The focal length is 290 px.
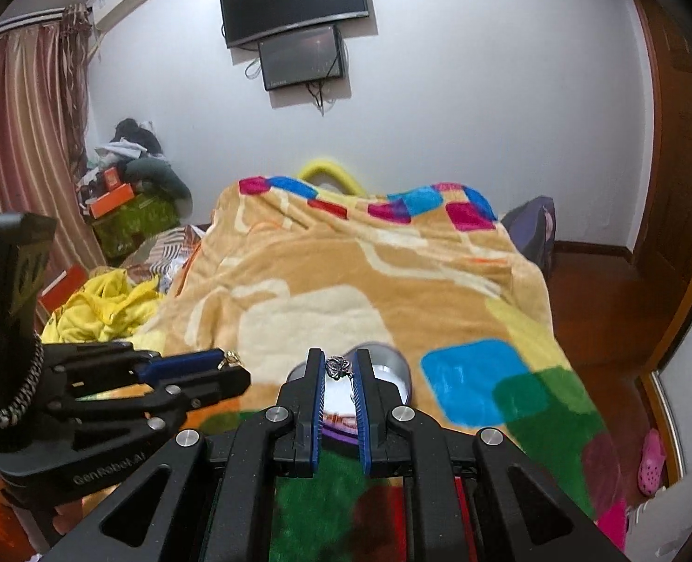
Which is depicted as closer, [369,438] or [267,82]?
[369,438]

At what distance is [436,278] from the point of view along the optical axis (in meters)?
0.381

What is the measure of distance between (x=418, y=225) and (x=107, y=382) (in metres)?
0.696

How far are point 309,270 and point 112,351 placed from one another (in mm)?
283

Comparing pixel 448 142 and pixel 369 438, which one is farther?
pixel 448 142

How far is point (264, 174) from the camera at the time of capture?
4.871ft

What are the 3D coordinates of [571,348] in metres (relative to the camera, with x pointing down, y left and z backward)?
(0.264, -0.915, -0.873)

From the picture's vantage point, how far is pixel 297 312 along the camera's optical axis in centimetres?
34.8

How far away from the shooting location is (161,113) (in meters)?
1.293

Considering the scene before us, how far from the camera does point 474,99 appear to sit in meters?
1.078

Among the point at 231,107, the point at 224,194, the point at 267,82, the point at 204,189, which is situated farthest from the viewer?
the point at 204,189

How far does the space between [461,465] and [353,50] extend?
1502 mm

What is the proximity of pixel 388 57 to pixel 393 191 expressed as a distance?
704 millimetres

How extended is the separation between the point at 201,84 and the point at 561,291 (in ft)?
7.260

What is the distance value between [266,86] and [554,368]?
1.496 meters

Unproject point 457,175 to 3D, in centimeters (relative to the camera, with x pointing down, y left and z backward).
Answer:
(-54.1, -57.1, -132.4)

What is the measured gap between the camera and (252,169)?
147.8 centimetres

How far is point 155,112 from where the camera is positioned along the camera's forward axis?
4.227 feet

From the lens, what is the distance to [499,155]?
1.211 metres

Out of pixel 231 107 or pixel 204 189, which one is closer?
pixel 231 107

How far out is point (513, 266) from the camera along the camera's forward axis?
1.531 feet

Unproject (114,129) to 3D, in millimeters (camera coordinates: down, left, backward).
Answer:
(-1117, 1650, -1343)

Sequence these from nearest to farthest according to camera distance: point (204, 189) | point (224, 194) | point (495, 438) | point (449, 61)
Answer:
point (495, 438)
point (224, 194)
point (449, 61)
point (204, 189)
